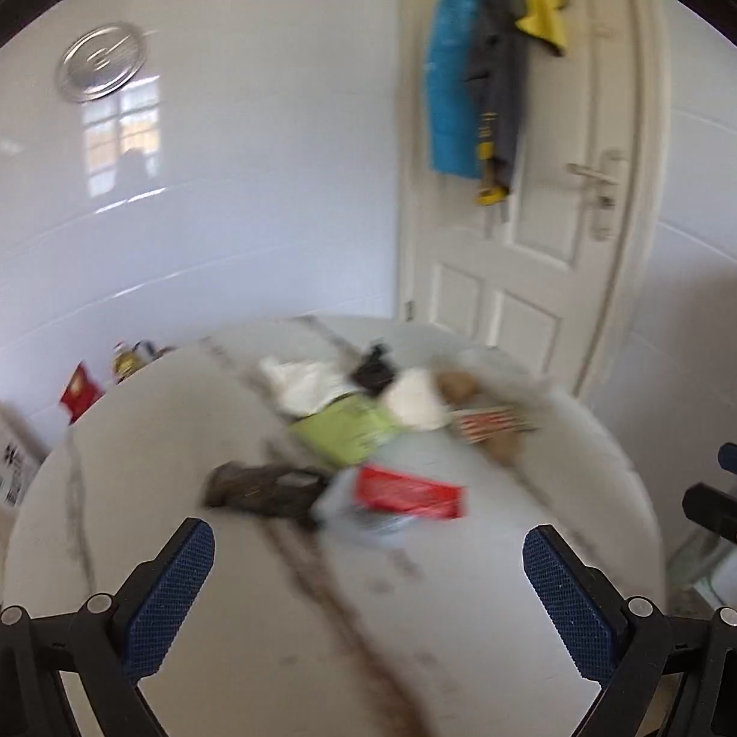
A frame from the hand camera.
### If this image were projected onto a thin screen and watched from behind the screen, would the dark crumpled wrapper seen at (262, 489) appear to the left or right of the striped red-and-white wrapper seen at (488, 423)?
Right

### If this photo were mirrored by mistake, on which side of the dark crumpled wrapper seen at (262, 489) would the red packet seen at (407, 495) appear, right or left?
Left

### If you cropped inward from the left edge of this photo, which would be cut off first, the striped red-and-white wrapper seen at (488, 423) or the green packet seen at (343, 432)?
The green packet

